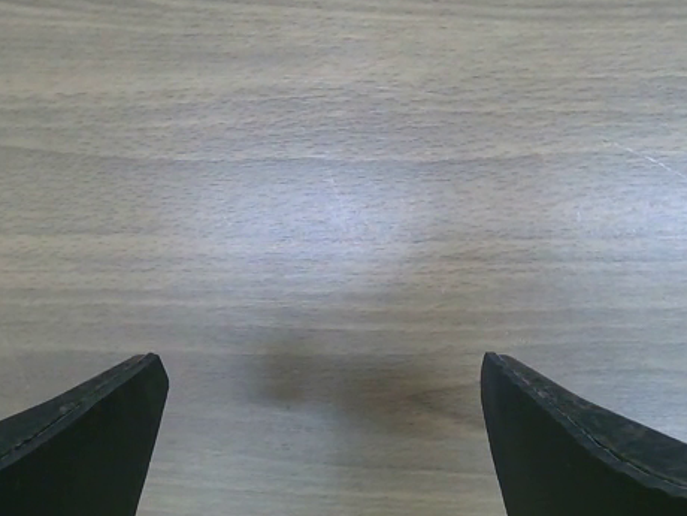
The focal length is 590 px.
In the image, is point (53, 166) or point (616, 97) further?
point (53, 166)

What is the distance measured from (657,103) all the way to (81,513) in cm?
19.1

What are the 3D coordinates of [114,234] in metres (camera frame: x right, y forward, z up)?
(-0.081, 0.206, 0.008)

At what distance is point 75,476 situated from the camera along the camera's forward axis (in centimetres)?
10.1

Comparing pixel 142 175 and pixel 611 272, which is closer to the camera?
pixel 611 272

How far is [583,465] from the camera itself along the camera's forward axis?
0.09 meters

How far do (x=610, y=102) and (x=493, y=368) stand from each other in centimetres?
9.9

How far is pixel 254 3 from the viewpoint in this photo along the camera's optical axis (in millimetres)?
201

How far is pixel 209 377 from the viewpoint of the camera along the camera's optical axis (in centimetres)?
20.1

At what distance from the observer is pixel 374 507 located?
19.3 centimetres

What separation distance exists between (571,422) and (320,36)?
0.15 meters

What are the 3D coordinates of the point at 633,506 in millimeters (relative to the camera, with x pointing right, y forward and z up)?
(37, 72, -32)

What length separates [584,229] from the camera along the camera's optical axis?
0.610 feet

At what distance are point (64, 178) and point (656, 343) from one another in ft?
0.68

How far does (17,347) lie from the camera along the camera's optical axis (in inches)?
8.30

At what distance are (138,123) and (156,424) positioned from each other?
4.34 inches

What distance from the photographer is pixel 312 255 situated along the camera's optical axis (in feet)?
0.65

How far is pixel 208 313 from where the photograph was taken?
0.20 meters

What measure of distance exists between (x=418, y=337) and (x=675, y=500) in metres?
0.13

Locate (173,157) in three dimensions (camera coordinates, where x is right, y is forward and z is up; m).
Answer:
(-0.058, 0.204, 0.034)
